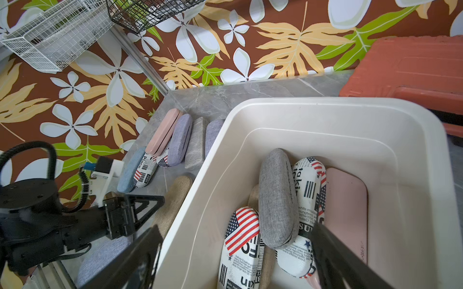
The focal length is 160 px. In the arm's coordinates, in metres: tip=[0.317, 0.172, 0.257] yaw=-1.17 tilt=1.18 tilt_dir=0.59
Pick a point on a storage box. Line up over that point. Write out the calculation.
Storage box: pixel (380, 139)
Going straight down, the gripper lands at: (282, 263)
Offset right in the image: about 0.146 m
Offset up in the image: about 0.109 m
Image right, in the arm's axes = (cos(yaw), sin(yaw)) = (cos(-1.17), sin(-1.17)) = (0.390, -0.921)
Image up, in the arm's axes = (-sin(yaw), cos(yaw)) = (0.921, 0.390)
Move = offset right * image right + offset up * image up = 0.146 * (0.390, -0.921) + 0.109 * (0.921, 0.390) = (0.157, -0.092) m
Target = tip + move = (0.317, 0.172) + (0.157, -0.092) = (0.474, 0.080) m
Distance to move = sqrt(0.157^2 + (-0.092)^2) = 0.182 m
Already lined up (within 0.02 m)? 0.182 >= 0.02, so no
